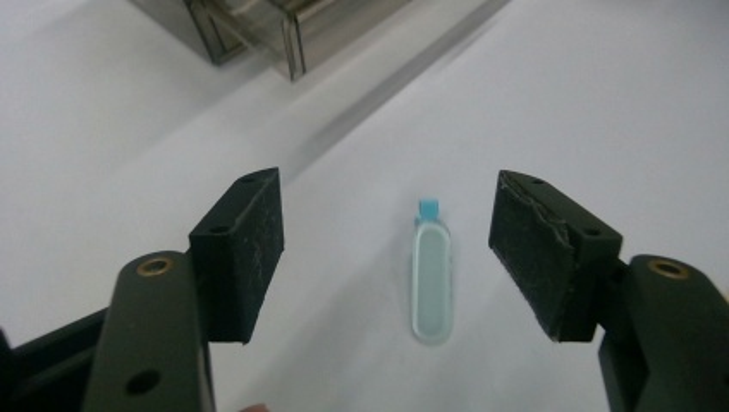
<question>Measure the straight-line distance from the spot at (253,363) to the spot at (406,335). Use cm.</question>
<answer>5.6 centimeters</answer>
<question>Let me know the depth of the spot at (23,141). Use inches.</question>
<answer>7.5 inches</answer>
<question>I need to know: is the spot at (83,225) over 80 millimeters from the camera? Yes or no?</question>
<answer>Yes</answer>
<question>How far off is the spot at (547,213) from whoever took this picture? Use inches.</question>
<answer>3.3 inches</answer>
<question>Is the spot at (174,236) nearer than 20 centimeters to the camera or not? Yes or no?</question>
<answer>Yes</answer>
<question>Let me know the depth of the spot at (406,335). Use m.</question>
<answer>0.137 meters</answer>
